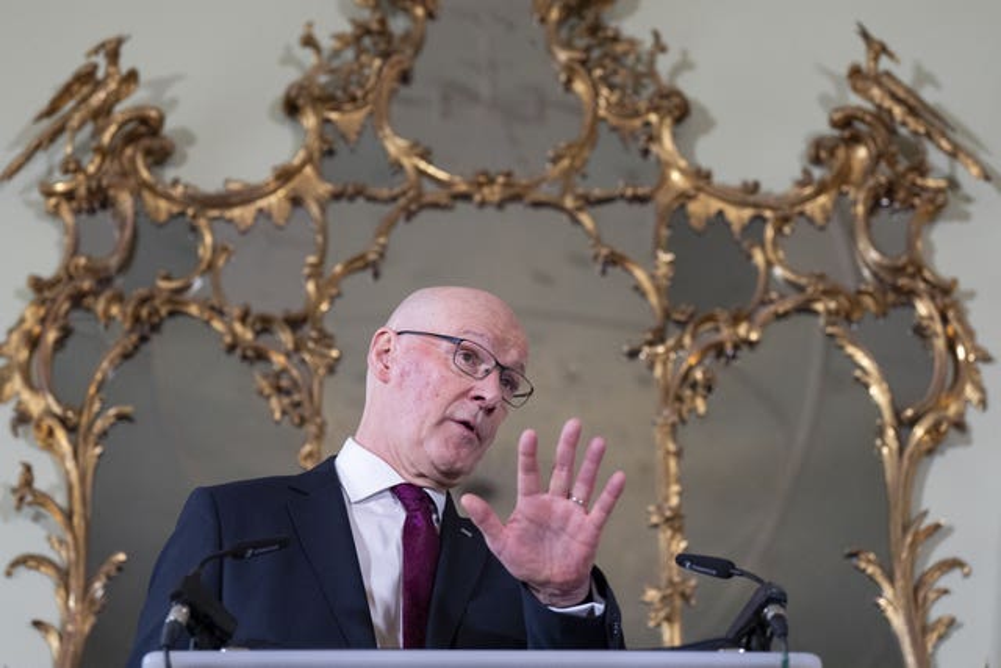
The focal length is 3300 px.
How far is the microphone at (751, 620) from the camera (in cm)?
411.3
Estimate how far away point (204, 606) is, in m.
3.975
